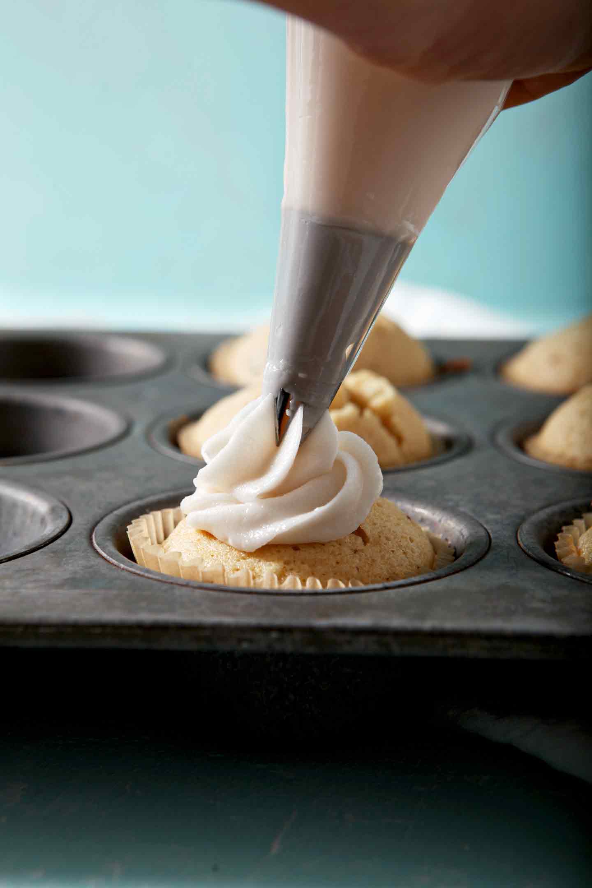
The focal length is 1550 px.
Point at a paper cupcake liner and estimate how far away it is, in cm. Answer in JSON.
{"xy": [244, 577], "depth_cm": 27.3}
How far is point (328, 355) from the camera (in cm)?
24.7
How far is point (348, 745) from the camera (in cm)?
27.9
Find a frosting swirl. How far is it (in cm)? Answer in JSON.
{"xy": [282, 481], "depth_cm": 27.0}
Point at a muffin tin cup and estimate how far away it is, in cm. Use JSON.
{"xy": [417, 511], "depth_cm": 31.2}
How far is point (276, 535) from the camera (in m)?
0.273
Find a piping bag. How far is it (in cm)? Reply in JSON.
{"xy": [355, 202], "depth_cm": 23.1}
